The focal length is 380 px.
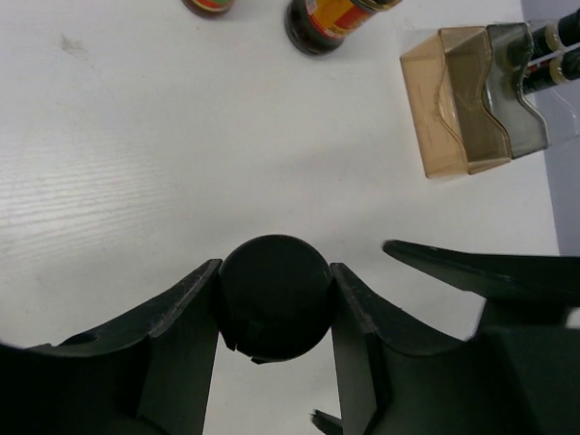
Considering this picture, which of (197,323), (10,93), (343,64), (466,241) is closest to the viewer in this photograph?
(197,323)

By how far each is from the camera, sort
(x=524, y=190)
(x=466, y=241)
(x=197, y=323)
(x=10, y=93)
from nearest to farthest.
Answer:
(x=197, y=323)
(x=10, y=93)
(x=466, y=241)
(x=524, y=190)

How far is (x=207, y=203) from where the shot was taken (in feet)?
1.128

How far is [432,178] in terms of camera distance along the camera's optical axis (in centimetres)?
47.2

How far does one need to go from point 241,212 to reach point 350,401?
0.886 ft

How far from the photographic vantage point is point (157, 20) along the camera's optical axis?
329 millimetres

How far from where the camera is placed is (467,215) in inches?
19.75

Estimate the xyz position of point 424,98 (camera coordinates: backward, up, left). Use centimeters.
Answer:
(-43.8, 13.8, -15.6)

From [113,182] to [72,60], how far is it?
10.0 cm

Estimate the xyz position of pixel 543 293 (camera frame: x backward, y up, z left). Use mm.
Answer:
(-164, -33, -112)

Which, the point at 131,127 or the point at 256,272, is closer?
the point at 256,272

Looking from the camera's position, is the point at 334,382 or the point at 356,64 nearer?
the point at 334,382

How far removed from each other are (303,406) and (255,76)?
1.102ft

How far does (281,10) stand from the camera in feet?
1.264

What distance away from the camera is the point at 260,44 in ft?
1.225

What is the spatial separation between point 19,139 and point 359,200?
31.7cm

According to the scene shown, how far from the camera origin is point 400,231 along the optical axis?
447 mm

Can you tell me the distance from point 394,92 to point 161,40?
0.265m

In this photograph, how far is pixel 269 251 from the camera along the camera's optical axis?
12.4 cm

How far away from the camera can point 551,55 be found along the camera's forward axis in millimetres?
482

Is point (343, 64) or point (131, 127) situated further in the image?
point (343, 64)

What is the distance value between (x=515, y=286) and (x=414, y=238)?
0.953 feet

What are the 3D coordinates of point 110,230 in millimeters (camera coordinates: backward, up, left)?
(-306, -11, 147)
